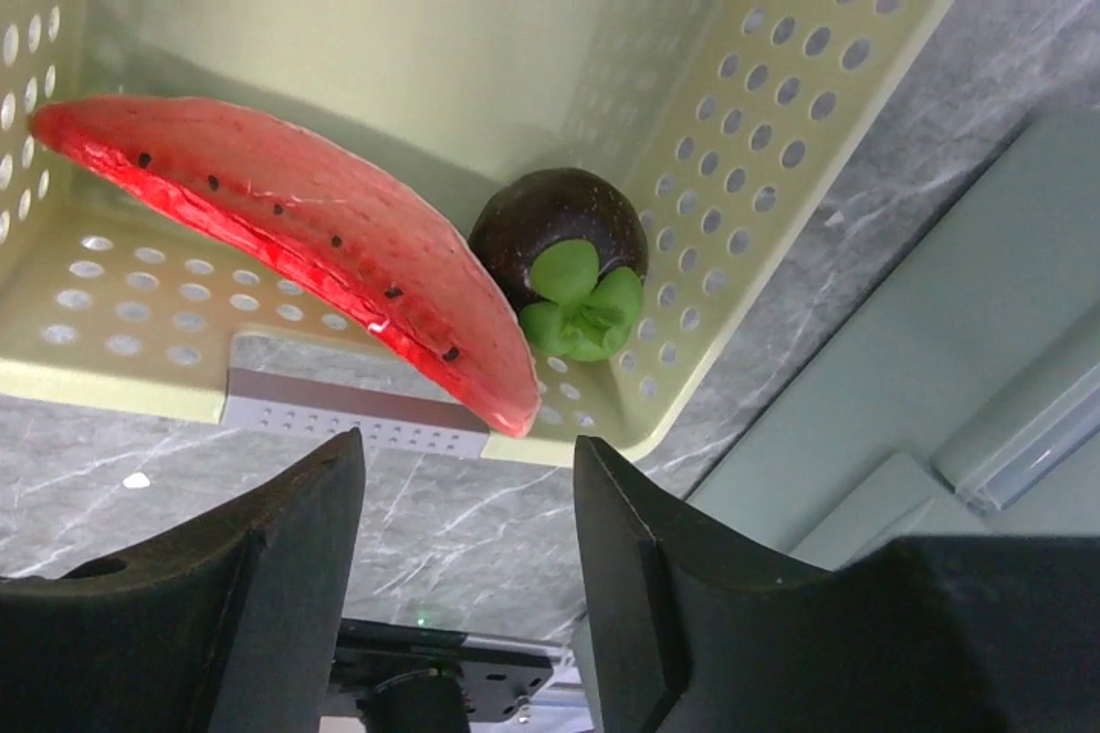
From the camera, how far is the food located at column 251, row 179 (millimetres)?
185 mm
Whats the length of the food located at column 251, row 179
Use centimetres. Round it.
13 cm
